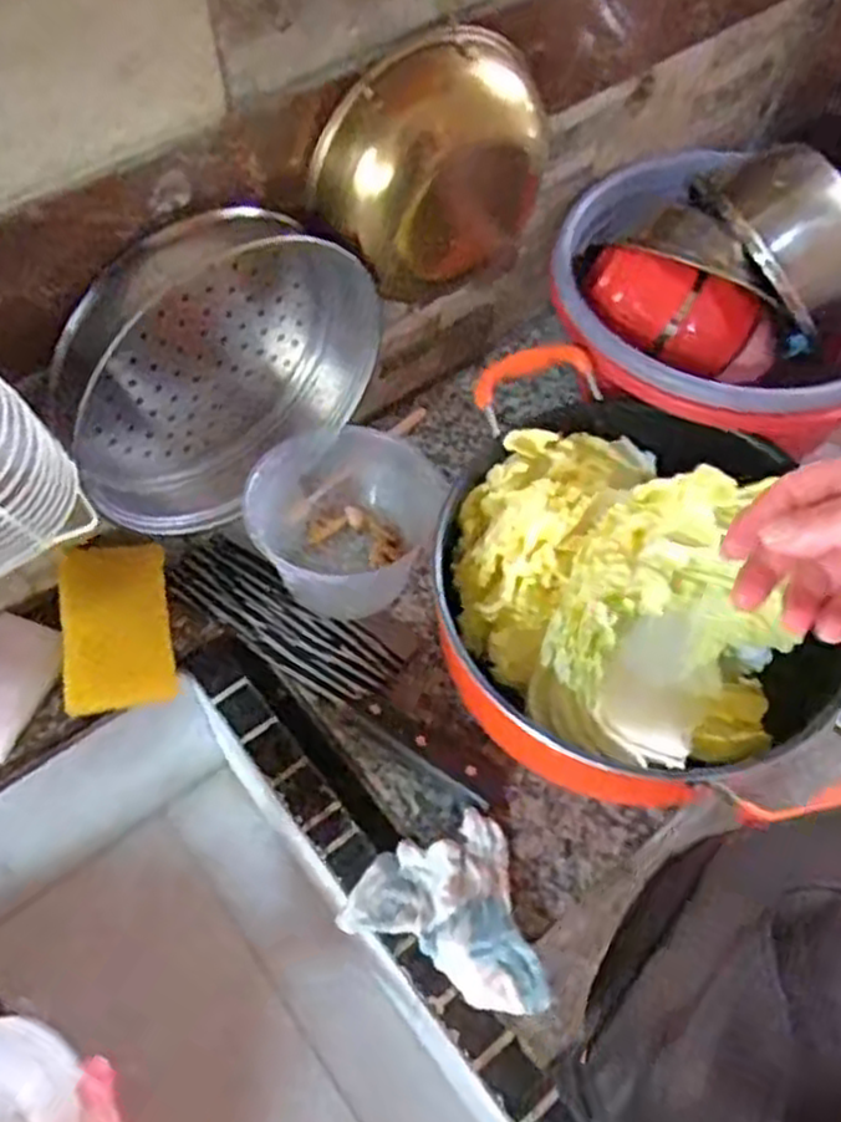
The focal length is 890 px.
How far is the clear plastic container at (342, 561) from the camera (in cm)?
69.8
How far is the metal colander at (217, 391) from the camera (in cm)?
62.3
